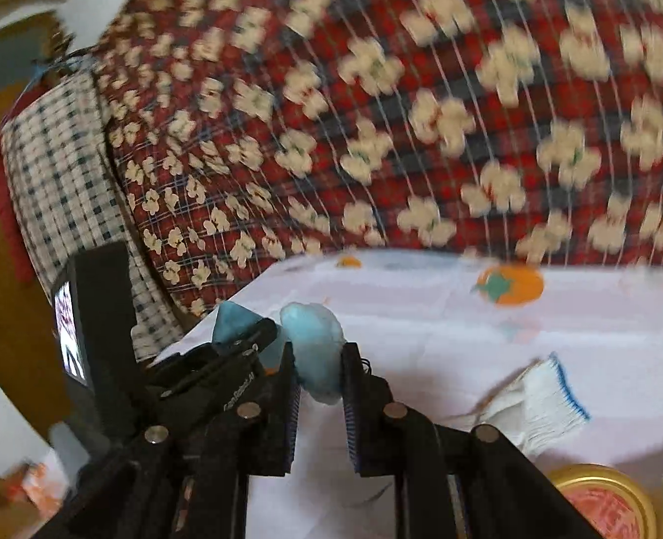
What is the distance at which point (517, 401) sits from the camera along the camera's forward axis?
156 mm

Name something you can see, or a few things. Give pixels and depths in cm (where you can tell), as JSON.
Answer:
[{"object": "gold-rimmed tin", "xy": [610, 506]}, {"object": "white knit glove", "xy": [546, 403], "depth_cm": 16.1}]

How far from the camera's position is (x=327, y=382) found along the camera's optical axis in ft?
0.362

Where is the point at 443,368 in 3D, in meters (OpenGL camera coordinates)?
(0.102, -0.089, -0.251)

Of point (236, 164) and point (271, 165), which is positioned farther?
point (236, 164)

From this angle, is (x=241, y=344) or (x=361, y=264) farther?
(x=361, y=264)

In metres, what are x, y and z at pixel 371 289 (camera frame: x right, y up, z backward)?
(0.055, -0.028, -0.416)

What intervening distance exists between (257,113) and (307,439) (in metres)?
0.422

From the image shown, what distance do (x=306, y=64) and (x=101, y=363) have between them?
1.248ft

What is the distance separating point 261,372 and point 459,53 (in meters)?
0.335

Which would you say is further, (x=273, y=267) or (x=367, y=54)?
(x=273, y=267)

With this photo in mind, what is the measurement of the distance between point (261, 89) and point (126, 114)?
572mm

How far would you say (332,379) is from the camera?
0.111 metres

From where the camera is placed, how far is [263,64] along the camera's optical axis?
1.131ft

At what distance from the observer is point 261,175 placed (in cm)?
46.6

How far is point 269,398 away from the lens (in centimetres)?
8.3

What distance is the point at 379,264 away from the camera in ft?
1.497

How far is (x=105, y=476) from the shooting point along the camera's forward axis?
0.139 feet
